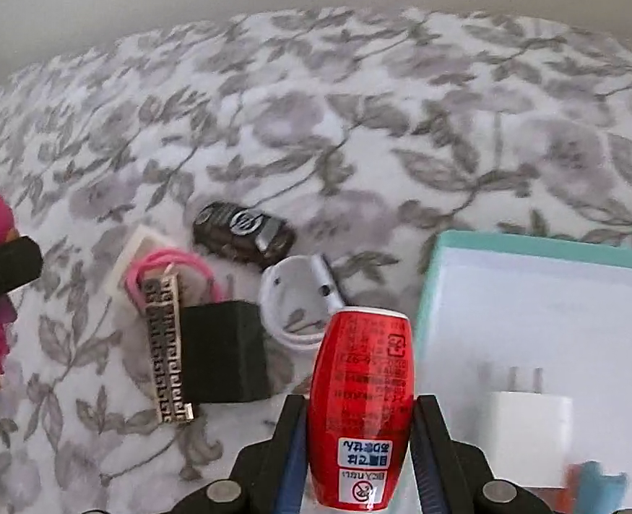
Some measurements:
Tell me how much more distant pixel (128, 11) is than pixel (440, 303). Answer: 312mm
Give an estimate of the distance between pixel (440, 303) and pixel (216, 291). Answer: 127mm
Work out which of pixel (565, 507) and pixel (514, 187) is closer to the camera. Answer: Pixel (565, 507)
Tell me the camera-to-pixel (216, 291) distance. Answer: 256mm
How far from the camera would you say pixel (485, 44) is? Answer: 350mm
